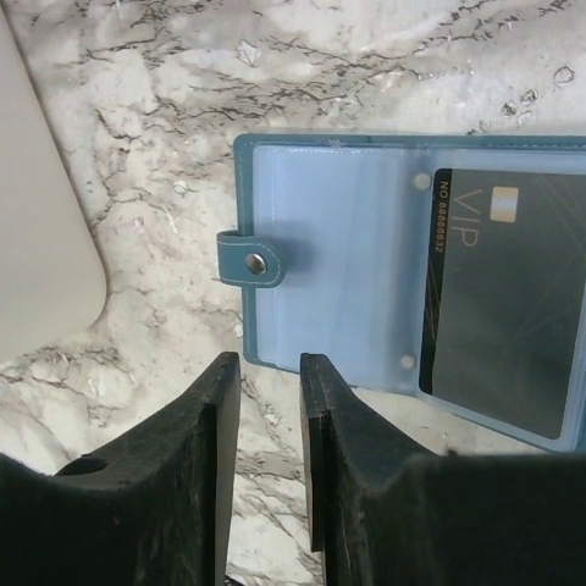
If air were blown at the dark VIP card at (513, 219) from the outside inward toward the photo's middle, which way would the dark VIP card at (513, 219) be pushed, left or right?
Left.

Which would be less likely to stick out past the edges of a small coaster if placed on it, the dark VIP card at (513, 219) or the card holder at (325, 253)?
The dark VIP card.

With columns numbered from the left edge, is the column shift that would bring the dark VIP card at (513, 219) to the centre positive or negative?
Negative.

